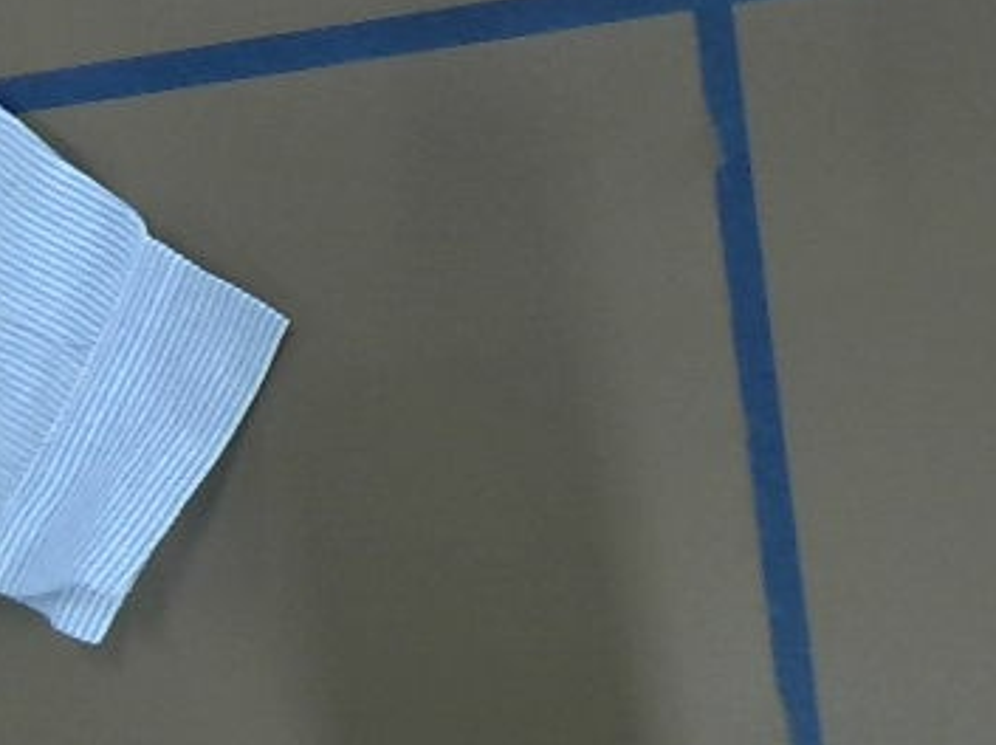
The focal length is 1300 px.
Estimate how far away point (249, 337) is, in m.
0.34
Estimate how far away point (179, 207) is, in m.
0.35
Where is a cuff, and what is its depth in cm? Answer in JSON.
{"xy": [179, 362], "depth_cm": 34.7}
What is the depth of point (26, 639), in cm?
35.7
